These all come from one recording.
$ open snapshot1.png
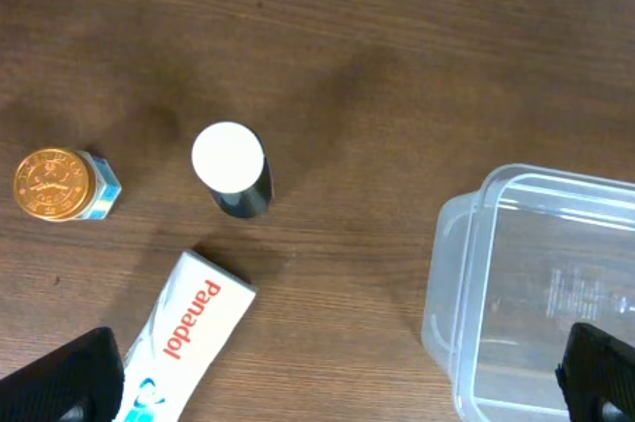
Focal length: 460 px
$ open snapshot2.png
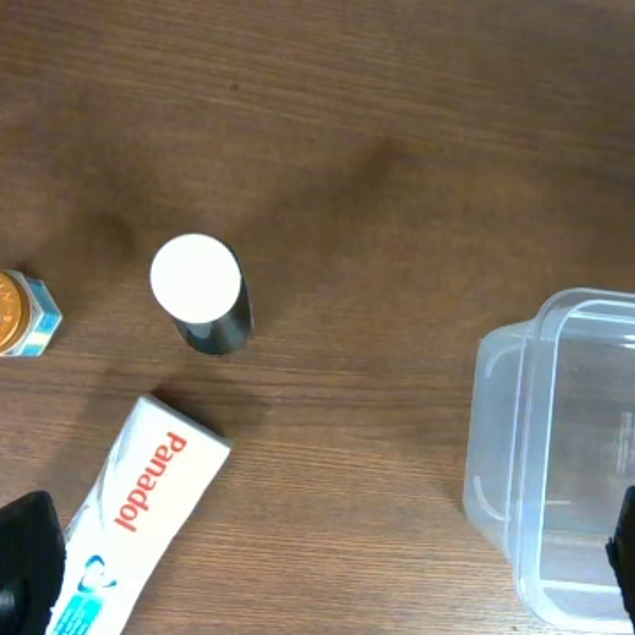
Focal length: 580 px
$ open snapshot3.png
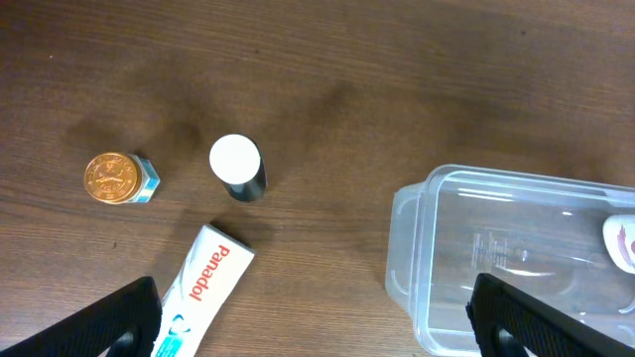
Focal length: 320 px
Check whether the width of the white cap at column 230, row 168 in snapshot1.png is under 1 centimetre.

nope

